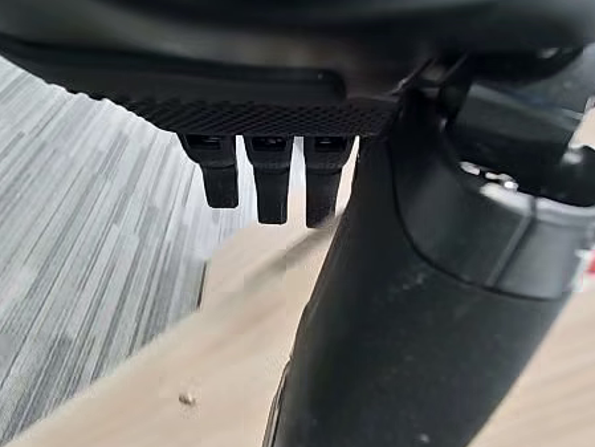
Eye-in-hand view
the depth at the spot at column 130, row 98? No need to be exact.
~7 cm

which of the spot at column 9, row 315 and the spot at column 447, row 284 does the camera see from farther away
the spot at column 9, row 315

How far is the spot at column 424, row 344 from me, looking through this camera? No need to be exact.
~7 cm

